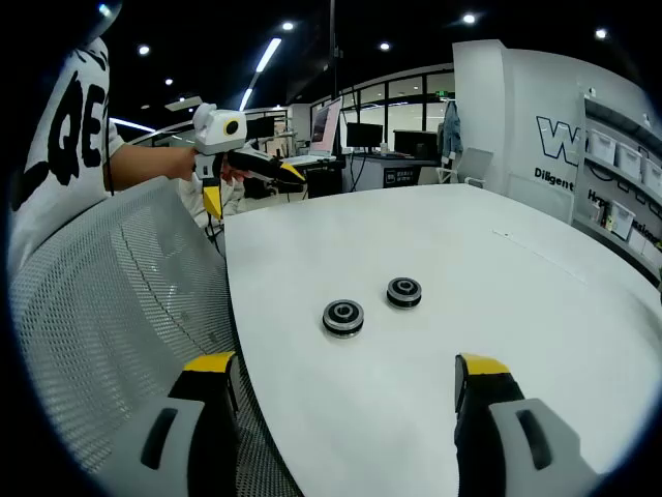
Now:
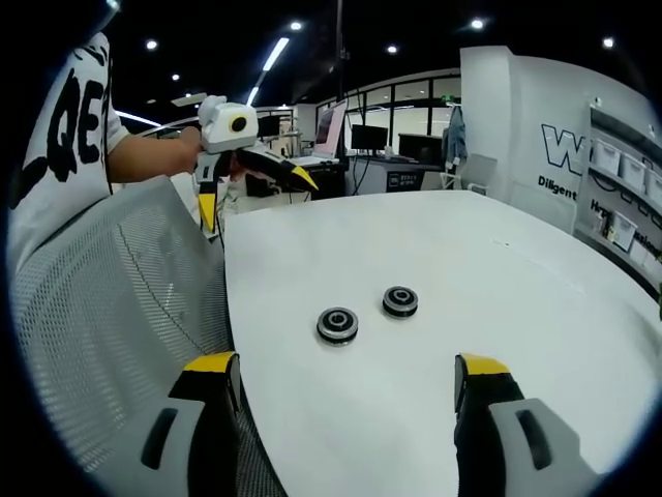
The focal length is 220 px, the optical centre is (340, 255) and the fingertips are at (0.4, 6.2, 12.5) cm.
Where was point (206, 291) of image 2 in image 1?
[208, 290]
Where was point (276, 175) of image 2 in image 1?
[271, 174]
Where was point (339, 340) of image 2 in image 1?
[345, 332]
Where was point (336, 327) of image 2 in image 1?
[342, 319]
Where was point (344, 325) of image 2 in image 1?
[350, 317]
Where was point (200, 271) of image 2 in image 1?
[201, 270]
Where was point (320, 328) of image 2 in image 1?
[325, 320]
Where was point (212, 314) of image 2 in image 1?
[215, 312]
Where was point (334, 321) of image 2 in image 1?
[340, 313]
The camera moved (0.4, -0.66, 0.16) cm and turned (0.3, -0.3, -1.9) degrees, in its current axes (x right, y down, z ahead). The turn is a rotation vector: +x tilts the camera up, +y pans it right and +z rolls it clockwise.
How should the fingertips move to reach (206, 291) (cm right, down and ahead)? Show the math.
In image 1: (208, 290)
Lens distortion: too large to triangulate
Depth by eye ~ 26.0 cm
Right of the camera ~ -18.6 cm
Down from the camera ~ 5.0 cm
From the fingertips = (right, down, depth) - fingertips = (-18.6, 5.0, 26.0) - (0.4, 6.2, 12.5) = (-19.0, -1.2, 13.5) cm
Between the fingers? no
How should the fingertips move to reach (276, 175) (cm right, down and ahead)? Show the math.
In image 1: (271, 174)
Lens distortion: small
Without the rotation = (271, 174) rotated by (-0.3, 0.3, 1.9) degrees = (275, 173)
Shift in y = 173 - 175 = -2 px, too small to triangulate
Depth by eye ~ 28.7 cm
Right of the camera ~ -9.0 cm
Down from the camera ~ -11.2 cm
From the fingertips = (right, down, depth) - fingertips = (-9.0, -11.2, 28.7) - (0.4, 6.2, 12.5) = (-9.4, -17.4, 16.2) cm
Between the fingers? no
